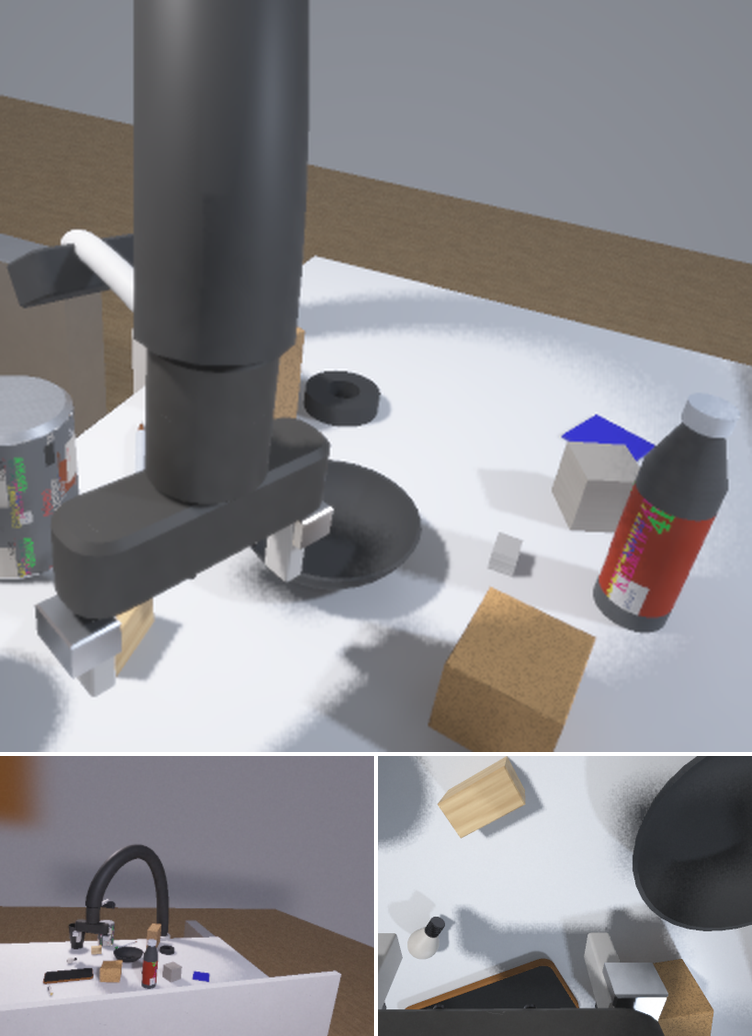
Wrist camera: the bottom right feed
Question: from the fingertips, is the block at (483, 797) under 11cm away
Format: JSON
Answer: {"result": true}

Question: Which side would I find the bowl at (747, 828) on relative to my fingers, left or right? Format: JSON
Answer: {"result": "right"}

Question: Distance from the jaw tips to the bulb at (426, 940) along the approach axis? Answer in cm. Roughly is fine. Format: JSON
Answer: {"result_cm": 5}

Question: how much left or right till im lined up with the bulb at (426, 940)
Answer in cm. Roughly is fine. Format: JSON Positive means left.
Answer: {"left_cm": 6}

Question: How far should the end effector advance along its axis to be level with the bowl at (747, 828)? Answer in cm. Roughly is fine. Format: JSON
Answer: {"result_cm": 6}

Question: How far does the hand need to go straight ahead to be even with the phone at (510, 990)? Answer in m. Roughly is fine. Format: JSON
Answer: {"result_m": 0.06}

